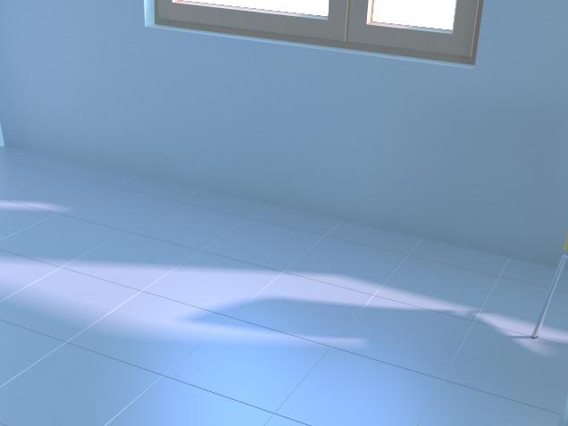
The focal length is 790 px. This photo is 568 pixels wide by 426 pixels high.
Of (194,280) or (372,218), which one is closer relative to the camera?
(194,280)

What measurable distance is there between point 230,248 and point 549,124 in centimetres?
127

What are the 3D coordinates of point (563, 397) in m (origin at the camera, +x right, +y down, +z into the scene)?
(0.79, 0.52, 2.25)

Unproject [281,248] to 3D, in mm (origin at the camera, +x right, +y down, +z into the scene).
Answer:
(-9, 140, 3097)

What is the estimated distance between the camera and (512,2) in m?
2.81

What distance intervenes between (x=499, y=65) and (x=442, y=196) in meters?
0.56

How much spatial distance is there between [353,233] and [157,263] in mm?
835

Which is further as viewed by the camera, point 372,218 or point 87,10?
point 87,10

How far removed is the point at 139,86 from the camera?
3634mm

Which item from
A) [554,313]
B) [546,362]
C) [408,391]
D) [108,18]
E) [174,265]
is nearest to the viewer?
[408,391]

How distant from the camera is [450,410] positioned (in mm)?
2168

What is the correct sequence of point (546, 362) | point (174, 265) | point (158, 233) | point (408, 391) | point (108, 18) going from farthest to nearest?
point (108, 18)
point (158, 233)
point (174, 265)
point (546, 362)
point (408, 391)

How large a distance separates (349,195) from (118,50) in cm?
127

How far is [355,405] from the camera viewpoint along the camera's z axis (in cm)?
217

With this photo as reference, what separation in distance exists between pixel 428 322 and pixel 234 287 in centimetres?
68

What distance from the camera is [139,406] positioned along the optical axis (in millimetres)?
2114

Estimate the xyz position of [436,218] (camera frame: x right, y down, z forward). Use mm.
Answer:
(613, 21, 3198)

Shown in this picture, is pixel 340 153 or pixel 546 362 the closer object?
pixel 546 362

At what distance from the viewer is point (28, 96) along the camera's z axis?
3958mm

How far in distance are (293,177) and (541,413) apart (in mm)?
1583

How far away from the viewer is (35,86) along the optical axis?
3917mm

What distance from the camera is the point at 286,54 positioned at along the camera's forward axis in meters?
3.26

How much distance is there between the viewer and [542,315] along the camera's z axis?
2.50 meters
